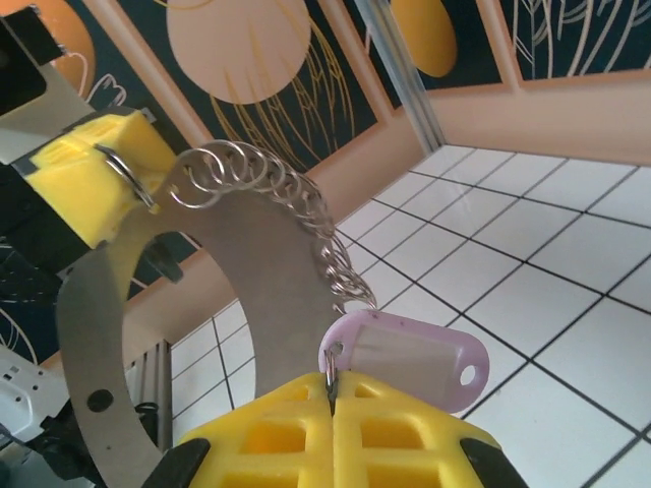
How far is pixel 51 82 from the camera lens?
0.628 ft

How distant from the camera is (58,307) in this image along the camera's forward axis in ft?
0.462

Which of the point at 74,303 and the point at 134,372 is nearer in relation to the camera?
the point at 74,303

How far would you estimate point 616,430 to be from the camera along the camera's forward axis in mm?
297

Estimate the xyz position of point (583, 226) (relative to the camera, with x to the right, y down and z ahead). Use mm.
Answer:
(305, -26, 471)

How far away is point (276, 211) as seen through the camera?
0.529 ft

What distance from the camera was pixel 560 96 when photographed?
566 millimetres

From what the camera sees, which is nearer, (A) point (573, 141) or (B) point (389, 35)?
(A) point (573, 141)

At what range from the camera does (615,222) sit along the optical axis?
1.478 feet

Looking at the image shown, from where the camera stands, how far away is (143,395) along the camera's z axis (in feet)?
2.259

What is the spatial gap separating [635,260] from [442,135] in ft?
1.799

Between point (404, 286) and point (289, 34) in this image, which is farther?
point (289, 34)

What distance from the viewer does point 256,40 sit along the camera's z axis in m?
0.733

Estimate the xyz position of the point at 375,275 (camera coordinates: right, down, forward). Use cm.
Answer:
(7.7, 4.1, 61.6)

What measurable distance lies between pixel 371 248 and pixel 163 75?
47.2 cm

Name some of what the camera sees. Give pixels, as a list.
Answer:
- keyring (405, 360)

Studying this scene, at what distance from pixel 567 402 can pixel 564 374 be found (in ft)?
0.089

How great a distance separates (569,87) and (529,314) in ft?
1.117
